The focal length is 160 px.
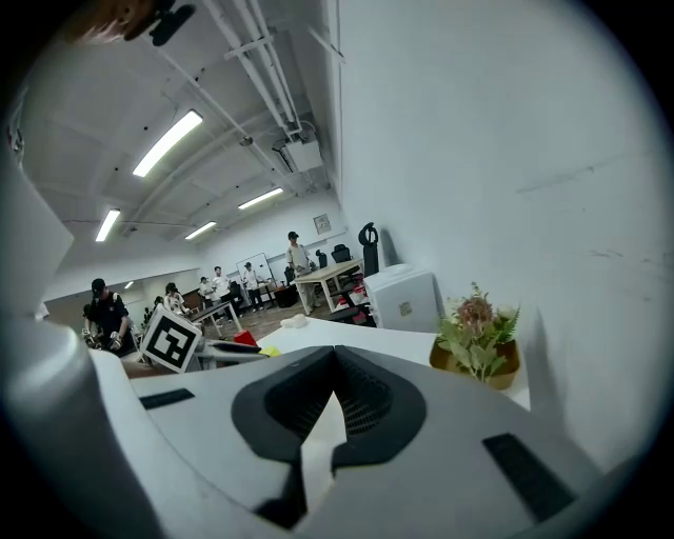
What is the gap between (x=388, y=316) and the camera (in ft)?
2.230

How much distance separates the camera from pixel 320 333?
61.0 centimetres

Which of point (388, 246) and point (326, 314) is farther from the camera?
point (326, 314)

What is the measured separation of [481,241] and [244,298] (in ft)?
20.447

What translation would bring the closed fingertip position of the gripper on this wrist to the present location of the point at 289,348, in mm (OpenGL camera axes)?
(-166, -261, -446)

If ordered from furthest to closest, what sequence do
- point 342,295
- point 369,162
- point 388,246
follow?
1. point 342,295
2. point 388,246
3. point 369,162

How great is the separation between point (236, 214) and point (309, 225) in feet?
8.186

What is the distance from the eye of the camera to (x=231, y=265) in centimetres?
517.7

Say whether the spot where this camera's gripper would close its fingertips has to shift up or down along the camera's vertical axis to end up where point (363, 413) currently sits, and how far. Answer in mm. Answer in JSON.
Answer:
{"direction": "down", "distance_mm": 29}

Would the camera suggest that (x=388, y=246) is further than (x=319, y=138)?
No

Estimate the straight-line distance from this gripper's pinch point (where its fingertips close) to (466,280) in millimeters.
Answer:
553

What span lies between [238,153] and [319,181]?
253.1 centimetres

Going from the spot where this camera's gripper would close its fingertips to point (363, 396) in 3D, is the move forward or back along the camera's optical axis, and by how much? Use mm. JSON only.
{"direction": "back", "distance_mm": 35}

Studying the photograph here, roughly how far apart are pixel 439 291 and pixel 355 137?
4.070 ft

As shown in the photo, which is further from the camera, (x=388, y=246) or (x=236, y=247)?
(x=236, y=247)

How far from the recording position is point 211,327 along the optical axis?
13.030 feet

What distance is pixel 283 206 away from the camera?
4925mm

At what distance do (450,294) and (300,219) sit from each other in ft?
16.252

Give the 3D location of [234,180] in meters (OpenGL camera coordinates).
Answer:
(-2.510, 2.159, -3.309)

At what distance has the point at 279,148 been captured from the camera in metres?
2.255

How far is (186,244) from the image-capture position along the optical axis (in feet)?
15.267

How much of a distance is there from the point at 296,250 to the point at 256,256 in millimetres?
2535

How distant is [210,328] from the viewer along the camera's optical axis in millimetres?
3928

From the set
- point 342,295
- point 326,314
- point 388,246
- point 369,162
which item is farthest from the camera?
point 326,314

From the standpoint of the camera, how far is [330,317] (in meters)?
1.046

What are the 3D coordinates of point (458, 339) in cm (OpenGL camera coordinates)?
(21.0, -12.4, -21.5)

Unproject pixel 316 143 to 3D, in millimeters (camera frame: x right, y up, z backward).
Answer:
(-312, 2120, -2330)
